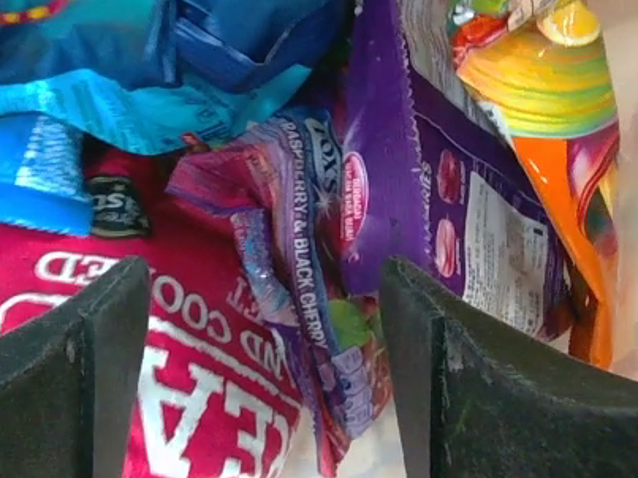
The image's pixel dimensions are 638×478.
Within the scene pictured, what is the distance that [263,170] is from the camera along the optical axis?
0.191 m

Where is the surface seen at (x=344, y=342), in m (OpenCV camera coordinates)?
(0.008, 0.033, 0.202)

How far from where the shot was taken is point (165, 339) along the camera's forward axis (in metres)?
0.179

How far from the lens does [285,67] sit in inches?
7.51

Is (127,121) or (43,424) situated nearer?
(43,424)

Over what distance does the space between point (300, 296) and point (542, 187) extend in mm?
80

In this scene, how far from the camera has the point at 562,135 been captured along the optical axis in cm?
18.7

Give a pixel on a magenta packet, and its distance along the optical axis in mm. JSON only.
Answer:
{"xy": [181, 393], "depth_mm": 177}

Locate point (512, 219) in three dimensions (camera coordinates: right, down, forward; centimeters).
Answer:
(6.3, -0.7, 20.8)

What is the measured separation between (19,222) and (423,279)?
4.62 inches

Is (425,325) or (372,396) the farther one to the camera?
(372,396)

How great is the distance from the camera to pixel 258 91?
19.1 cm

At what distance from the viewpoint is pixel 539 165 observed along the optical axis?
18.7 cm

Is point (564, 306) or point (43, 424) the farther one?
point (564, 306)

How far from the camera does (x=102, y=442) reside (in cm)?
10.5

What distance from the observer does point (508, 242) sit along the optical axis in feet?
0.678

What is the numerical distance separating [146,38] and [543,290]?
15.3cm

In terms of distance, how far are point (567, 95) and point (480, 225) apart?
46 mm
